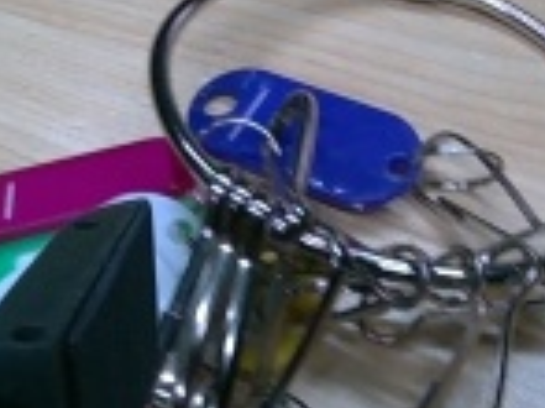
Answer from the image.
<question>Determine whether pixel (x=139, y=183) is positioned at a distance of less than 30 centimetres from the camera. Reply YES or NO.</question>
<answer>YES.</answer>
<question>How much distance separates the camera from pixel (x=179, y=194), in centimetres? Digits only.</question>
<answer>13.9</answer>
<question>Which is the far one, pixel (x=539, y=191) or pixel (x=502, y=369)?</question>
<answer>pixel (x=539, y=191)</answer>
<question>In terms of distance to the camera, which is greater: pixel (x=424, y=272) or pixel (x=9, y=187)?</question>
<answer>pixel (x=9, y=187)</answer>
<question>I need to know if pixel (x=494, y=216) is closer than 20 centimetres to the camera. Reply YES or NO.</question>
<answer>YES.</answer>
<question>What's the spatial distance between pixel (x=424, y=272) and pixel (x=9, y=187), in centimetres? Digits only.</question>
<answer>7.6</answer>
